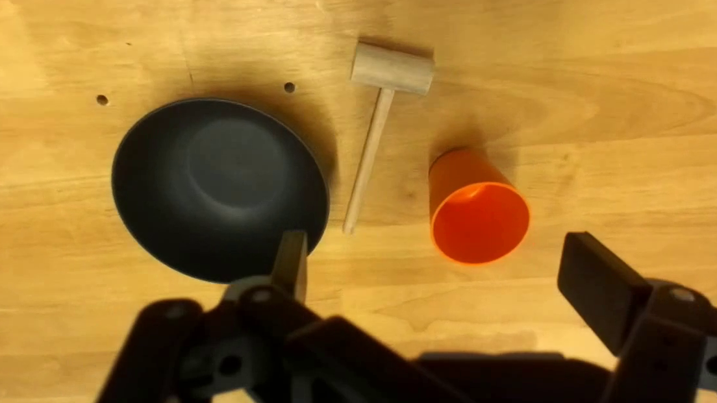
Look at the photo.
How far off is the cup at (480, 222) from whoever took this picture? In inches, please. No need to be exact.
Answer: 17
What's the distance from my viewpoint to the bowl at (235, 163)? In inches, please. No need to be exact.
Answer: 17
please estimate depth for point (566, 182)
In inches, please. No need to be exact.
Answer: 18
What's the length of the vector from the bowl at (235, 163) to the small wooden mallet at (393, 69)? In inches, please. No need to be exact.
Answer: 7
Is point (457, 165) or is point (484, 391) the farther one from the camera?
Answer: point (457, 165)
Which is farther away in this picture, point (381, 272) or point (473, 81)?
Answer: point (381, 272)
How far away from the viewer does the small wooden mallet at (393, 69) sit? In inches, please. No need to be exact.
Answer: 15
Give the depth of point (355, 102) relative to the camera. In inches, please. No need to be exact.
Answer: 16
